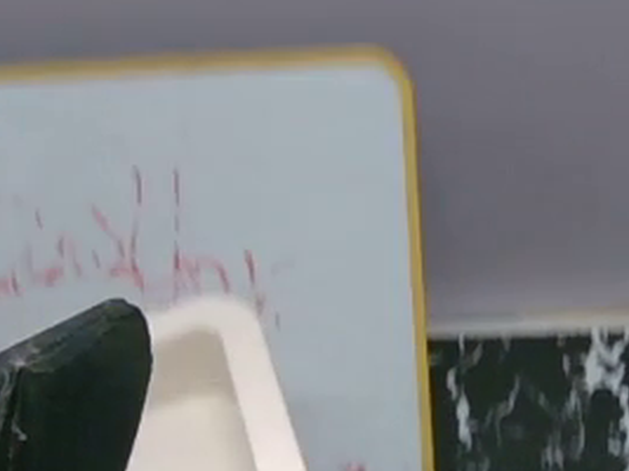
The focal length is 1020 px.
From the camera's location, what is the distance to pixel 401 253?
0.535m

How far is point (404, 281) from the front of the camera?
1.761 ft

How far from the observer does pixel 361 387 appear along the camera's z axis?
0.547 meters

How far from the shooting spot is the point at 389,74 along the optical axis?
523mm

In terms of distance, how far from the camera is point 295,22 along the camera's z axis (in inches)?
22.97

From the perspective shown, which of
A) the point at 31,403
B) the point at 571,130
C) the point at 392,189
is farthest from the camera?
the point at 571,130

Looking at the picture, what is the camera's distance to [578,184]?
2.097 ft

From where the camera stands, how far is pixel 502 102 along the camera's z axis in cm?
60.3

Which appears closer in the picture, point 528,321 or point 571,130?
point 571,130

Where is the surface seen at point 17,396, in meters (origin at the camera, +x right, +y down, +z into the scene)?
(-0.031, 0.017, 0.117)

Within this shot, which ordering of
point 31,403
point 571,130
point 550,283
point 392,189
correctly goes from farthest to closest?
point 550,283, point 571,130, point 392,189, point 31,403

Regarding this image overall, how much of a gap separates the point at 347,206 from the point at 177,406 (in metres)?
0.189

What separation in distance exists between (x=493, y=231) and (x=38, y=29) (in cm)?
30.4

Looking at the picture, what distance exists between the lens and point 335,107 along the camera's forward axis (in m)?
0.530

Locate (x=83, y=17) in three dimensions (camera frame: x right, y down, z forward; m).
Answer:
(-0.126, -0.123, 0.598)

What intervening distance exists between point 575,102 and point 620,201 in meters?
0.086

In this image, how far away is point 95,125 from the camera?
1.812ft

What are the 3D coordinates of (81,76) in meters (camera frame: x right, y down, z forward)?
(-0.117, -0.083, 0.551)

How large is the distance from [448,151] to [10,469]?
0.537m

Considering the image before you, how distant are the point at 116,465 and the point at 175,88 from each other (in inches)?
16.31

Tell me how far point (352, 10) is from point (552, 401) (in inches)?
10.93

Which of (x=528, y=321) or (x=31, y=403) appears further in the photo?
(x=528, y=321)
